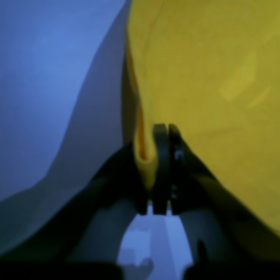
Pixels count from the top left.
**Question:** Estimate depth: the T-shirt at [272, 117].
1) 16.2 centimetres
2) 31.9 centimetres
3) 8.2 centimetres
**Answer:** 1

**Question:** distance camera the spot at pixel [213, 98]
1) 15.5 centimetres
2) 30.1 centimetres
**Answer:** 1

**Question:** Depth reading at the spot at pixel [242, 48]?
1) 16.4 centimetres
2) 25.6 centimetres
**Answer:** 1

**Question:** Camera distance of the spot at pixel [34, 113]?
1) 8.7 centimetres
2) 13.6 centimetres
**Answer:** 2

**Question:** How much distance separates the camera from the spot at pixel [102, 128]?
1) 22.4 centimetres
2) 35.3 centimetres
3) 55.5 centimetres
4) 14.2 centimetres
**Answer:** 4

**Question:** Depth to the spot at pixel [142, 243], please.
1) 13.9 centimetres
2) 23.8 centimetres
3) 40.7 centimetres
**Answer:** 1

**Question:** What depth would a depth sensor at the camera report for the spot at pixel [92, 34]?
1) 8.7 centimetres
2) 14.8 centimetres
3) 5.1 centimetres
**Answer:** 2

